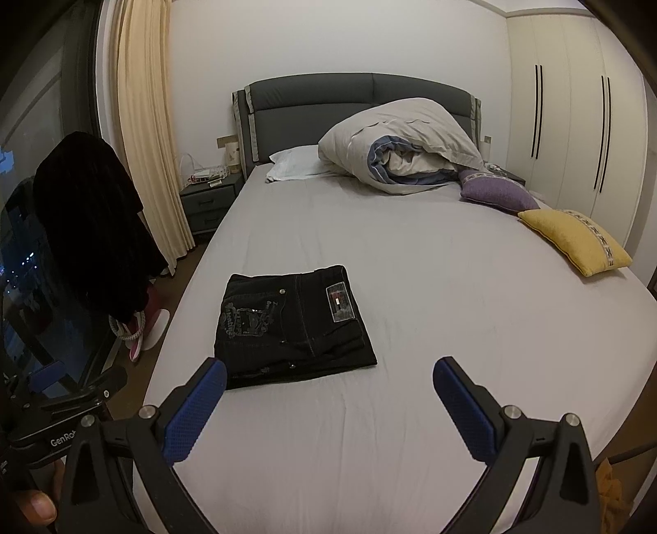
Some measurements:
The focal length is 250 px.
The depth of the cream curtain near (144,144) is 124.8 centimetres.
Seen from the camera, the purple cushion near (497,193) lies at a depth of 91.9 centimetres.
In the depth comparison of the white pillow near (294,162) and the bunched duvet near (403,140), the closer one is the bunched duvet.
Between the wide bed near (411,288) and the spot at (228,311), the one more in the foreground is the spot at (228,311).
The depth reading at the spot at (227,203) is 181.6 centimetres.
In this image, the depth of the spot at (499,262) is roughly 63.5 centimetres.
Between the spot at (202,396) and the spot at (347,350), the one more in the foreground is the spot at (202,396).
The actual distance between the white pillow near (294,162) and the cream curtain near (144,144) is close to 114.4 centimetres.
